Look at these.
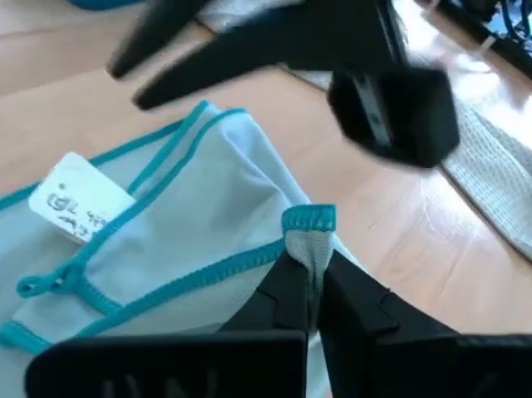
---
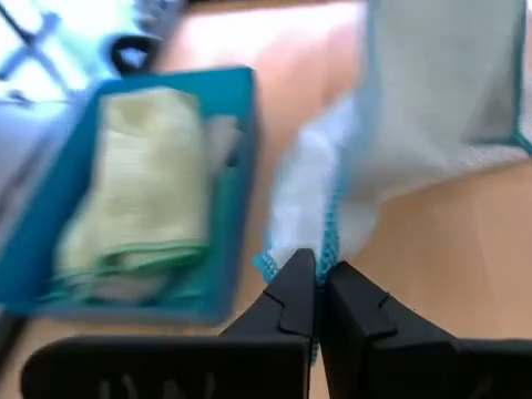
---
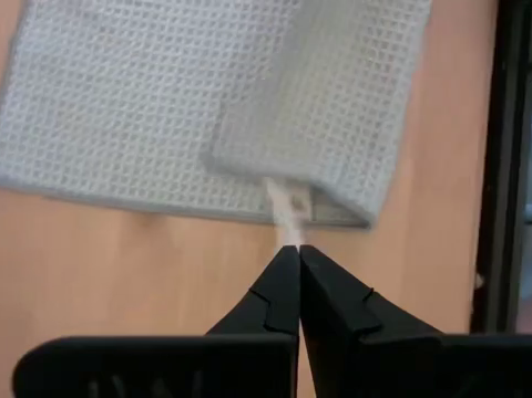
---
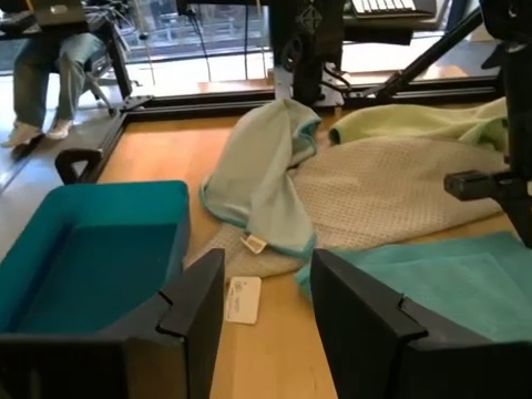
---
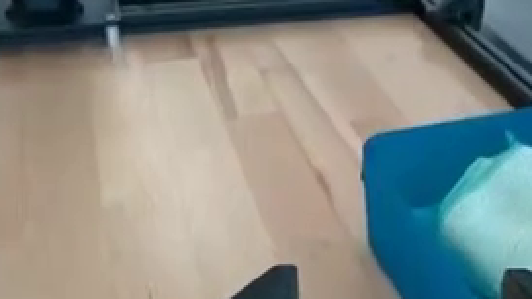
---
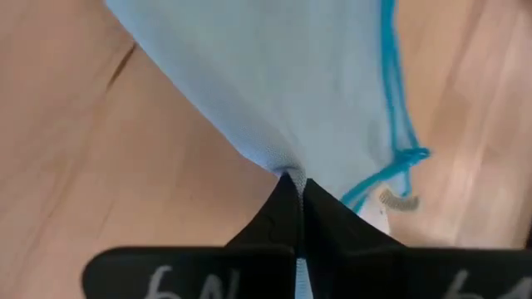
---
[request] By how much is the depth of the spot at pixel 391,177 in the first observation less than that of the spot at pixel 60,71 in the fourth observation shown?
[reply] 1.788 m
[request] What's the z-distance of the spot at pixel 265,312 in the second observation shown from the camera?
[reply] ~0.065 m
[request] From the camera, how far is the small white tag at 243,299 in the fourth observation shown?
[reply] ~0.391 m
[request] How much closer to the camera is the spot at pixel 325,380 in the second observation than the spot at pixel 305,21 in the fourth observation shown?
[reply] 0.355 m
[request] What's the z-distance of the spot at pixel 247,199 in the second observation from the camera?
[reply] ~0.342 m
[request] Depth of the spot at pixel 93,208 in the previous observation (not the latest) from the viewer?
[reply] ~0.417 m
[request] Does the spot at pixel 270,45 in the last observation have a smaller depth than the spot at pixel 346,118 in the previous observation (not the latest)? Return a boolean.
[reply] true
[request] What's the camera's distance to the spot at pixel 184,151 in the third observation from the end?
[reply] ~0.629 m
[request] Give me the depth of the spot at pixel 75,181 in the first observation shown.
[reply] ~0.186 m
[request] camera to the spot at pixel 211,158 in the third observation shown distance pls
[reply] ~0.239 m
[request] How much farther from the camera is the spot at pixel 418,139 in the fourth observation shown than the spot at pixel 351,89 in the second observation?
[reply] 0.115 m
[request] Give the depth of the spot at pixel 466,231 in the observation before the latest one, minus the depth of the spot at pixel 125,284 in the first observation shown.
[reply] 0.138 m
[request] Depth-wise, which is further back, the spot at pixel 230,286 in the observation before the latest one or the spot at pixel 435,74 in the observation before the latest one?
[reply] the spot at pixel 435,74 in the observation before the latest one
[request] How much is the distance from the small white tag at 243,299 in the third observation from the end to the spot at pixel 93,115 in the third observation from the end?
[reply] ~2.732 m
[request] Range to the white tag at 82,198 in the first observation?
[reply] ~0.186 m
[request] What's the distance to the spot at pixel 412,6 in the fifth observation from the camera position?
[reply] ~0.675 m
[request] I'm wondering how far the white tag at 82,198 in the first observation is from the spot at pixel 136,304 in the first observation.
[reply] ~0.062 m
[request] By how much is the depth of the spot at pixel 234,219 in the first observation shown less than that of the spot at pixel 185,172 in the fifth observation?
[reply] 0.221 m
